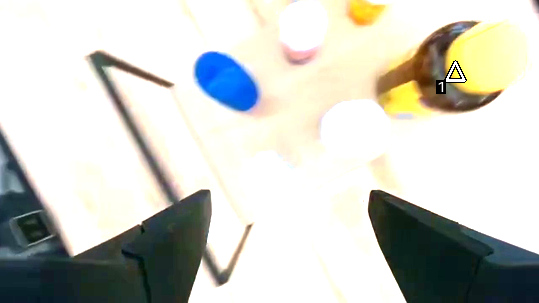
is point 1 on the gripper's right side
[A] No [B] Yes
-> [B]
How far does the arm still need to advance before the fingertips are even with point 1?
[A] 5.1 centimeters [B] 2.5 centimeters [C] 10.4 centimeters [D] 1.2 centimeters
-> [C]
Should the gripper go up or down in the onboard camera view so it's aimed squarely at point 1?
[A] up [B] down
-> [A]
